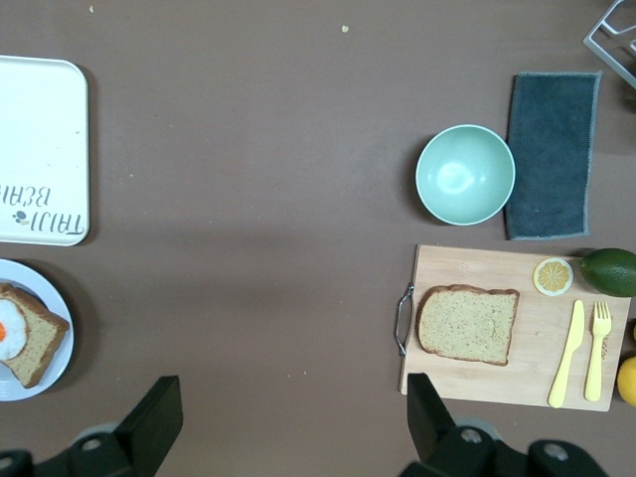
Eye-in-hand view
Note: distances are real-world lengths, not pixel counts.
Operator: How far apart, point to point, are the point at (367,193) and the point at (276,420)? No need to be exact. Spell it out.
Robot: Thirty-nine centimetres.
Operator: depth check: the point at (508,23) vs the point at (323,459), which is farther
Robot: The point at (323,459).
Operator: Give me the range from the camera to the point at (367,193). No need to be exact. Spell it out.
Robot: Fifty-seven centimetres.
